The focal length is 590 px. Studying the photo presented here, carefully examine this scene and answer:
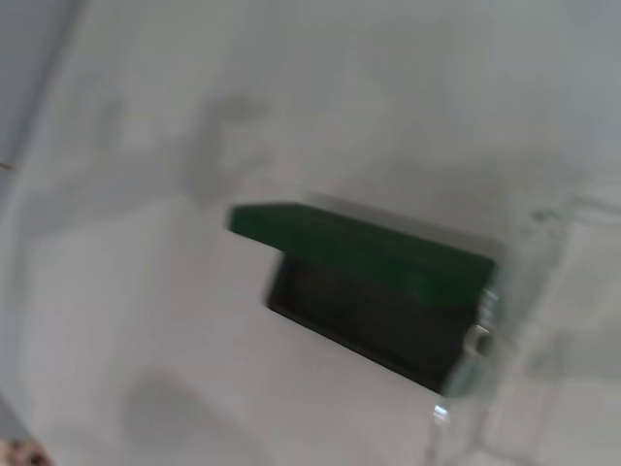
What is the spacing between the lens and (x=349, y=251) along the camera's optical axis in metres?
0.31

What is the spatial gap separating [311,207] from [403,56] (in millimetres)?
127

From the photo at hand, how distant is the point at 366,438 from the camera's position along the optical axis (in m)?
0.36

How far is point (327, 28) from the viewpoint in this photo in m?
0.48

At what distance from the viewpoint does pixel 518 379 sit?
31.6 centimetres

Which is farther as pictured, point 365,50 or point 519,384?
point 365,50

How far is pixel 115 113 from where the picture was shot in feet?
2.15

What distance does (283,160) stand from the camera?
18.54 inches

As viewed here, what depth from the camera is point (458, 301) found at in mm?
285

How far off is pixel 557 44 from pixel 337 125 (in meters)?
0.16

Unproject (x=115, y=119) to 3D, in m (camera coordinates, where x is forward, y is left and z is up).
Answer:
(0.652, 0.221, 0.127)

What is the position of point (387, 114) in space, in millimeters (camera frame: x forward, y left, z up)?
(418, -50, 86)

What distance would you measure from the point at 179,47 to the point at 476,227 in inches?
15.56

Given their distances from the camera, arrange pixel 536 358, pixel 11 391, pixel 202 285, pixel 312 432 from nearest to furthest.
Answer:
pixel 536 358 < pixel 312 432 < pixel 202 285 < pixel 11 391

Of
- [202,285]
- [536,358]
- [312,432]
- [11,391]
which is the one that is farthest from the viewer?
[11,391]

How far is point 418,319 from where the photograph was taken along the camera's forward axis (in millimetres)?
356

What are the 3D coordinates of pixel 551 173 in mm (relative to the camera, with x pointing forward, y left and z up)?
(335, -133, 35)

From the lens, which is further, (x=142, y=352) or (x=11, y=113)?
(x=11, y=113)

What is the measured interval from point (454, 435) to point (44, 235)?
21.20 inches

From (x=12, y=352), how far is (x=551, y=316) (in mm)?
581

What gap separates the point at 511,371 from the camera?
0.32 meters

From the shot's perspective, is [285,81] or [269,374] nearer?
[269,374]

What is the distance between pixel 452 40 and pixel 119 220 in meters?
0.37
